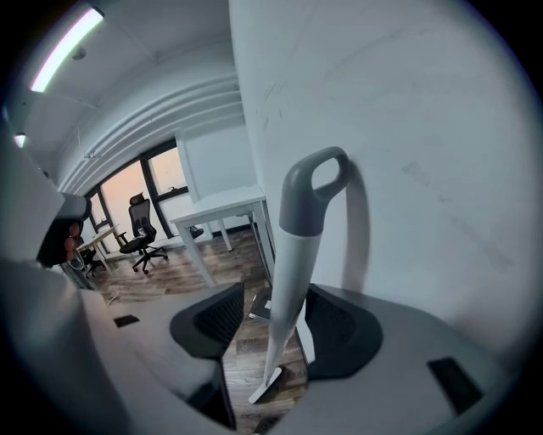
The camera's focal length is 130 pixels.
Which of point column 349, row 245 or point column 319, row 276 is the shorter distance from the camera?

point column 349, row 245

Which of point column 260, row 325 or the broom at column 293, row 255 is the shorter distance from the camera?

broom at column 293, row 255

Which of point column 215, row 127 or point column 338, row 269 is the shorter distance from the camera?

point column 338, row 269

